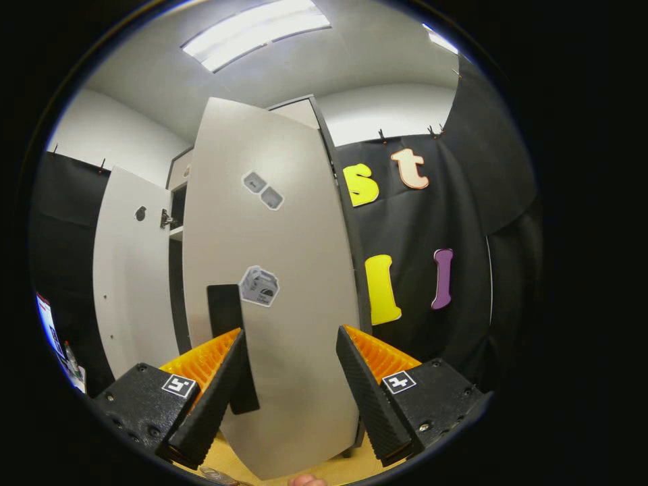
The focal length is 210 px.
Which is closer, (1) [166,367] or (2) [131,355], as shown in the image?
(1) [166,367]

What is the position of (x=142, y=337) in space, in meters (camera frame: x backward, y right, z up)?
(-0.279, -0.419, -0.251)

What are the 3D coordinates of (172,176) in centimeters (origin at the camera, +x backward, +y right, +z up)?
(-54.5, -52.6, 29.6)

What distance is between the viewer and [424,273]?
874 mm

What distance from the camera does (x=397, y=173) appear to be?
3.223 feet

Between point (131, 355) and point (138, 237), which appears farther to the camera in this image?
point (138, 237)

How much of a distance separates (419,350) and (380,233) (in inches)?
27.75

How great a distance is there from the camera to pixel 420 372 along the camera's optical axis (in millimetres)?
69

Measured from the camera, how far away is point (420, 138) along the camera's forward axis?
0.999 m

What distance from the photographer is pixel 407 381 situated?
0.064 meters

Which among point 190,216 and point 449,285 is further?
point 449,285

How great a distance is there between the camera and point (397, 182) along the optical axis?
0.973 m

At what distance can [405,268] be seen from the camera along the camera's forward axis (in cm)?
89.2

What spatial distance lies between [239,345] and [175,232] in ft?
1.766

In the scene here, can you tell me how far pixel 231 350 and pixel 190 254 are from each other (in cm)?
11.2

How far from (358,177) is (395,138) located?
1.506 feet

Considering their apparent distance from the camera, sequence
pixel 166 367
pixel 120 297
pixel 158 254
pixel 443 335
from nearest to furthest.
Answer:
1. pixel 166 367
2. pixel 120 297
3. pixel 158 254
4. pixel 443 335

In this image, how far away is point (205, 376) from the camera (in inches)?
2.61

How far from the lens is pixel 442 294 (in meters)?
0.839

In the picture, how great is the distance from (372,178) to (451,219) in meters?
0.487

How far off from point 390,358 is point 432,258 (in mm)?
929

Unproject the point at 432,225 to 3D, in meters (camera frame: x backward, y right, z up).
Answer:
(-0.908, 0.555, 0.109)

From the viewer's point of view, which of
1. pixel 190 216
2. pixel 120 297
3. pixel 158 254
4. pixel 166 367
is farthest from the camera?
pixel 158 254
